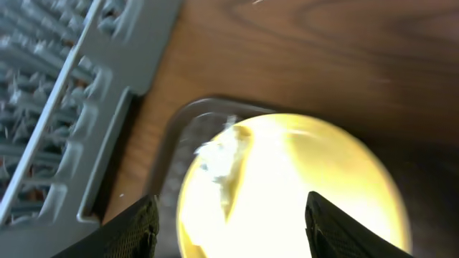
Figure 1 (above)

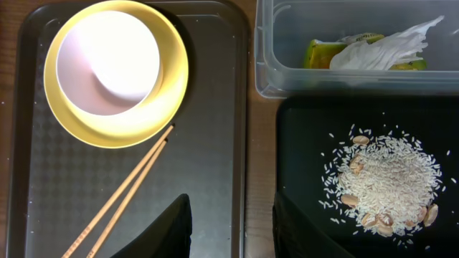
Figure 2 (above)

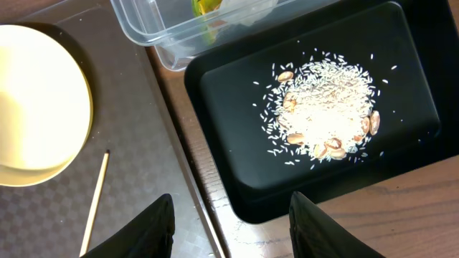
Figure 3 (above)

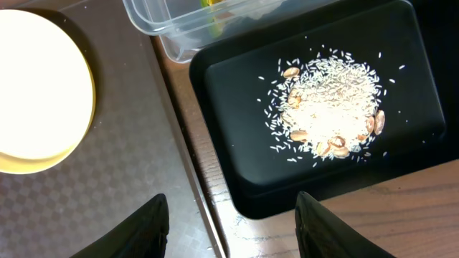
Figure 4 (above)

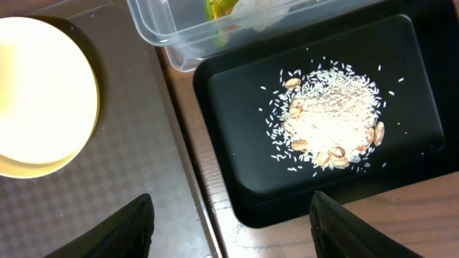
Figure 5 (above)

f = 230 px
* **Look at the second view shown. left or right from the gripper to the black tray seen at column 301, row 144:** right
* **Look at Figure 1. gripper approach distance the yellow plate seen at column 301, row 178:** 4.2 inches
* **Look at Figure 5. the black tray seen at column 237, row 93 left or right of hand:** right
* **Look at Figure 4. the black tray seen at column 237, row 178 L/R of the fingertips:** right
